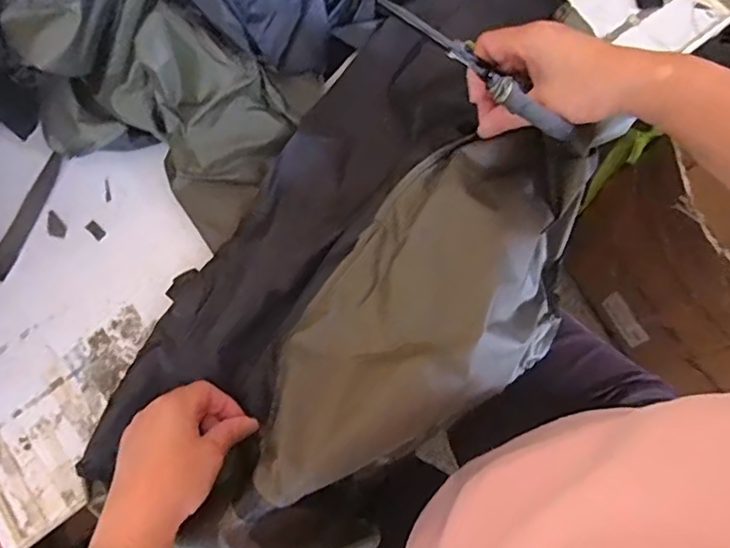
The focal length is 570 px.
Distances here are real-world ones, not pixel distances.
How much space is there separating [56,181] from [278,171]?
0.206 metres

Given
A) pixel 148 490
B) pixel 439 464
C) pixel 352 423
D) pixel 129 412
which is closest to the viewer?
pixel 148 490

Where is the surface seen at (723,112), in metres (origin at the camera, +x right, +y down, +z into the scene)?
(0.229, -0.104, 0.361)

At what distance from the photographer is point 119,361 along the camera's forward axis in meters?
0.471

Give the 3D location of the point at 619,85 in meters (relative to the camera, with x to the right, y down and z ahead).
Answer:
(0.172, -0.127, 0.381)

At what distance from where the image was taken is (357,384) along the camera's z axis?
1.302 feet

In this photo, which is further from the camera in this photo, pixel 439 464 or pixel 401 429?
pixel 439 464

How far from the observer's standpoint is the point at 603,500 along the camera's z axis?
0.882ft

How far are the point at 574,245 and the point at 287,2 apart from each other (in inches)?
28.65

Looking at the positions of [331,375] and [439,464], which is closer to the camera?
[331,375]

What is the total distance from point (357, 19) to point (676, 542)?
0.475 metres

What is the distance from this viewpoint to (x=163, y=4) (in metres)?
0.431

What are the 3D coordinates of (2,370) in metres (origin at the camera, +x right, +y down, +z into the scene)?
(-0.299, 0.080, 0.470)

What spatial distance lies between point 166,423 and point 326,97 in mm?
303

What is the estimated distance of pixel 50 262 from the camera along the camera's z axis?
0.496 metres

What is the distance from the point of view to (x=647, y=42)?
1.786 feet

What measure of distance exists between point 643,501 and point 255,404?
0.293 meters

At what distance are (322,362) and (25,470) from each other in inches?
10.15

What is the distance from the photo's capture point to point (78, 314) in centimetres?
48.3

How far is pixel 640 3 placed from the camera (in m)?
0.543

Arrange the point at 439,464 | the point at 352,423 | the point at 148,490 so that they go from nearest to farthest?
1. the point at 148,490
2. the point at 352,423
3. the point at 439,464

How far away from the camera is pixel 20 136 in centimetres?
52.5

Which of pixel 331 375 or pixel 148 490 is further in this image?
pixel 331 375
